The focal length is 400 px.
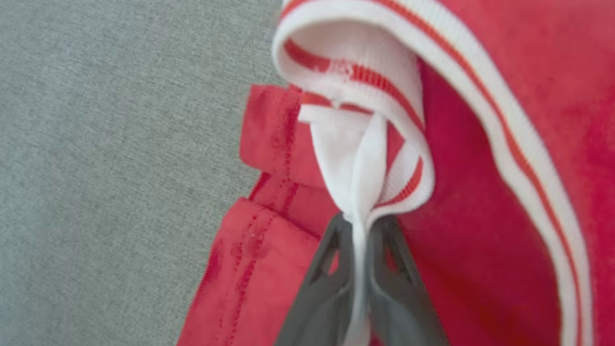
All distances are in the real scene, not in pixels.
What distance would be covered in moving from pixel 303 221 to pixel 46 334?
0.133m

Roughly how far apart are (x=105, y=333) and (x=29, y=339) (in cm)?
4.5

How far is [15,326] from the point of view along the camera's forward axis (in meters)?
0.197

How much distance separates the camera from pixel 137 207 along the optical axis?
0.590 feet

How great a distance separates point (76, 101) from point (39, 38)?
0.179 feet

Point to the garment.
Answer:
(586, 133)

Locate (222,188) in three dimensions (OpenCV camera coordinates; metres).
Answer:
(-0.032, 0.006, 0.163)

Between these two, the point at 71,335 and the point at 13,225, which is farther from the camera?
the point at 13,225

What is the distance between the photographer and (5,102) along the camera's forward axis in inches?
9.26

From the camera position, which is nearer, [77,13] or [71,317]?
[71,317]

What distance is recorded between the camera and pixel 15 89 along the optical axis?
23.4cm

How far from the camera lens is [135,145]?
7.40 inches

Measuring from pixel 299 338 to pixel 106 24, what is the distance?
0.203 meters

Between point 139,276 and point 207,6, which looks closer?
point 139,276

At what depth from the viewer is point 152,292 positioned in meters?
0.167

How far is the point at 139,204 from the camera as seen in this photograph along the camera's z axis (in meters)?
0.180

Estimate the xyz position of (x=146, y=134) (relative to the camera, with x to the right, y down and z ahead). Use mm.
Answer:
(-68, -16, 187)

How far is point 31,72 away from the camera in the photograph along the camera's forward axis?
23.2 centimetres
